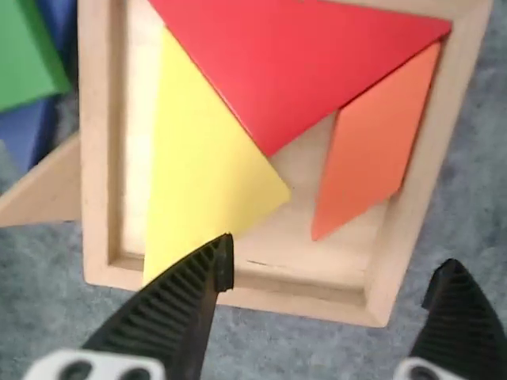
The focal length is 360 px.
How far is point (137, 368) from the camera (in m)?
0.071
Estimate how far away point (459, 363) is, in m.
0.075
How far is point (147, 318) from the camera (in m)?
0.087
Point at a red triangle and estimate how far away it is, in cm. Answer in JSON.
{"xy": [292, 62], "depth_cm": 11.2}
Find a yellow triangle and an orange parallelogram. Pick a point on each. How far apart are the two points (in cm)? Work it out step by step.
Yellow triangle: pixel (197, 174), depth: about 12.9 cm
Orange parallelogram: pixel (371, 142), depth: about 11.8 cm
Offset across the image: about 6.0 cm
Depth offset = 12.9 - 11.8 = 1.1 cm
Straight-line distance = sqrt(offset across the image^2 + depth offset^2) = sqrt(6.0^2 + 1.1^2) = 6.1 cm
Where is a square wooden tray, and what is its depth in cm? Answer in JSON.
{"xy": [96, 119], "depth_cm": 12.0}
